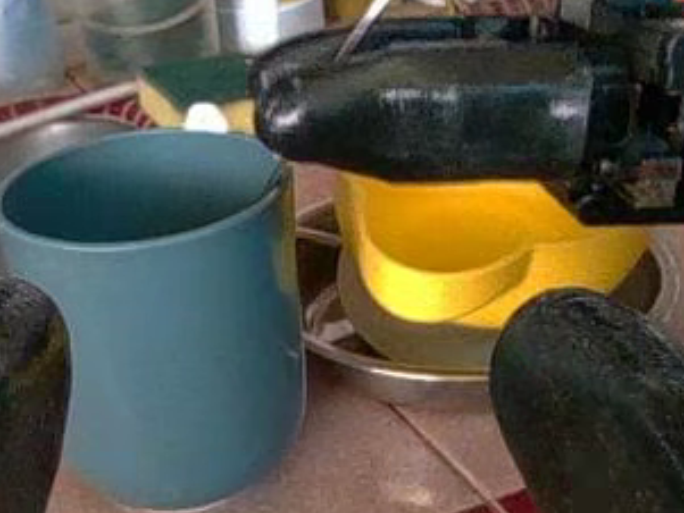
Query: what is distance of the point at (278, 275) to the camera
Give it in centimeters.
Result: 24.3 cm
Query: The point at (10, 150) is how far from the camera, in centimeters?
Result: 61.5 cm
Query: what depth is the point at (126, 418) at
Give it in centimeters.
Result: 23.0 cm
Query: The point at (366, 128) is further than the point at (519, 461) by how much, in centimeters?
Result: 8.9 cm
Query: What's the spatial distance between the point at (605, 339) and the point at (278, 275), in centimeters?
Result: 15.6 cm
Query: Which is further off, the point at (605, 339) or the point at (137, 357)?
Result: the point at (137, 357)
